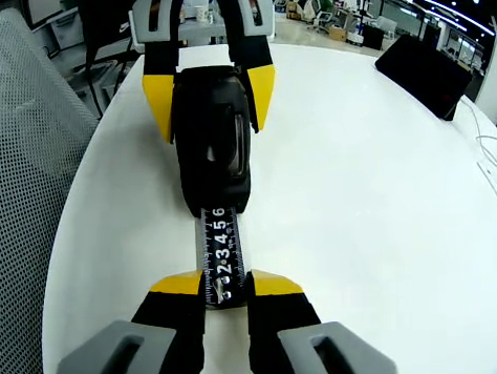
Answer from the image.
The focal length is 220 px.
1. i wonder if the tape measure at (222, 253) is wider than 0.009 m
yep
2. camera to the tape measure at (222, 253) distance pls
0.121 m
